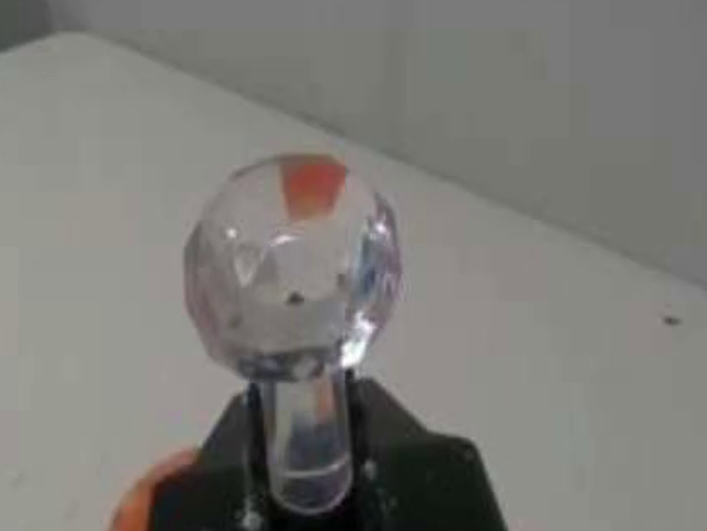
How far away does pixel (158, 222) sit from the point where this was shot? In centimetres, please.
Close to 43.0 cm.
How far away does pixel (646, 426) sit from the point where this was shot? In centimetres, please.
Close to 32.9 cm.
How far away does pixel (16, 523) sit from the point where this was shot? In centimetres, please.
Close to 27.4 cm.
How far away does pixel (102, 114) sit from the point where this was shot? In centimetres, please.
Close to 53.0 cm.
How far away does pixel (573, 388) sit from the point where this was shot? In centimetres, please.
Close to 34.1 cm.
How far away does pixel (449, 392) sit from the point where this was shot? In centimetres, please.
Close to 33.7 cm.
